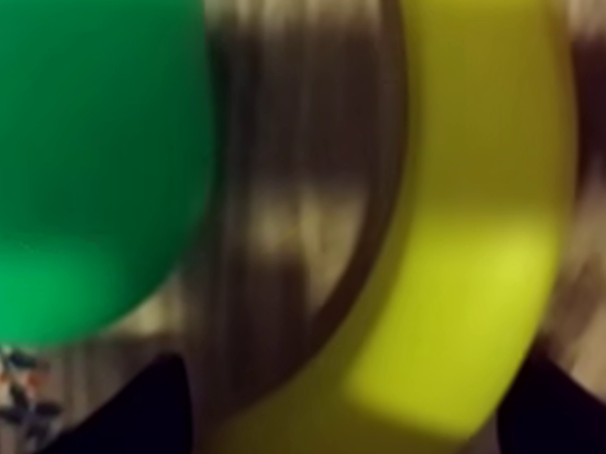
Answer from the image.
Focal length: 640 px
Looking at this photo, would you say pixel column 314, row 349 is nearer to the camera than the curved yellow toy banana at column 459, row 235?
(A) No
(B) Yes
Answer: (A)
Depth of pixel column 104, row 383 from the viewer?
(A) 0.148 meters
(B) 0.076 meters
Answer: (A)
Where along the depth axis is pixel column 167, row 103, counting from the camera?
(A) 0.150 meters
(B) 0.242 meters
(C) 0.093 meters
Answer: (C)
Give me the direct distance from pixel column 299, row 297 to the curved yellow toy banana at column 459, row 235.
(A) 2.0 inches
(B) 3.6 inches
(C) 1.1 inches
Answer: (A)
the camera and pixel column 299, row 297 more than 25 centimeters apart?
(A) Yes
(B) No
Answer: (B)
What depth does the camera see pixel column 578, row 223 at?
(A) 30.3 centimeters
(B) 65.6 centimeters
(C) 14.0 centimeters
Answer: (C)
